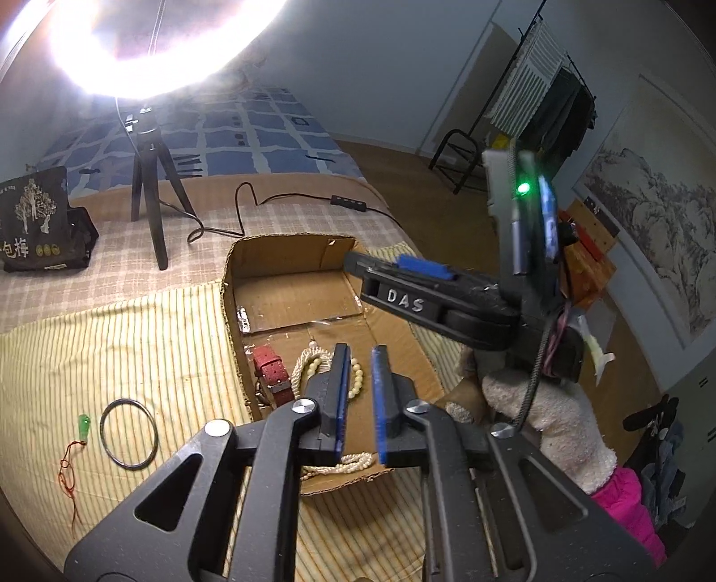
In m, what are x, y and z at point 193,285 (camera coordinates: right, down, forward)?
(-0.206, 0.004, 0.299)

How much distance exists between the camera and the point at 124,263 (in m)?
0.272

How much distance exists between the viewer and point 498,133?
1.807m

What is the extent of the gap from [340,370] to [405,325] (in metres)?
0.203

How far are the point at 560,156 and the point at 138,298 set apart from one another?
2697 mm

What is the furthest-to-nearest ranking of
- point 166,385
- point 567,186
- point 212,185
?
point 567,186
point 212,185
point 166,385

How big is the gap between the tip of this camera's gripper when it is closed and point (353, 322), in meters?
0.212

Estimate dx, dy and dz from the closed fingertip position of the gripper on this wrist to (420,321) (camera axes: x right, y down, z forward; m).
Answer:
(0.030, -0.016, 0.001)

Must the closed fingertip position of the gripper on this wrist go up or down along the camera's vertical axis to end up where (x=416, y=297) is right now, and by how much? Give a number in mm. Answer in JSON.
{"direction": "up", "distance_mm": 28}

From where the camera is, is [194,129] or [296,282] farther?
[194,129]

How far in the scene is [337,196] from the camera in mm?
519

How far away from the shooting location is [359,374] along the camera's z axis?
0.954ft

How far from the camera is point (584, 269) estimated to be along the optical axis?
109.9 centimetres

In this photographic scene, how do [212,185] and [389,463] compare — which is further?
[212,185]

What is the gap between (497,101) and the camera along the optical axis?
1336mm

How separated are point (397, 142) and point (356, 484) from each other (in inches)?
82.18

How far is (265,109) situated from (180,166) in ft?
1.779

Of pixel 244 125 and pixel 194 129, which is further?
pixel 244 125

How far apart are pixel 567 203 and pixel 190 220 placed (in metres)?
3.381

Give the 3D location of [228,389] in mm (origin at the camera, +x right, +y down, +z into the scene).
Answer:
(-130, 106, 239)

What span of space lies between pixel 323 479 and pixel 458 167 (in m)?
2.413

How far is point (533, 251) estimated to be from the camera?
109mm

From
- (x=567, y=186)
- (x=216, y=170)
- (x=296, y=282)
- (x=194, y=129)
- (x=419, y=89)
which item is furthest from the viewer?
(x=567, y=186)

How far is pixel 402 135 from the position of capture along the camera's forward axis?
1830 mm

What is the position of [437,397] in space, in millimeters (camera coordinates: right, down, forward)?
(79, 115, 253)

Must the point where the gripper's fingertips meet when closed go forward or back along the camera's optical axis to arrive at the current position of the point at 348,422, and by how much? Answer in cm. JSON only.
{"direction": "forward", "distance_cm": 12.5}

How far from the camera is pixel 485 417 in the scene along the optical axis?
0.145m
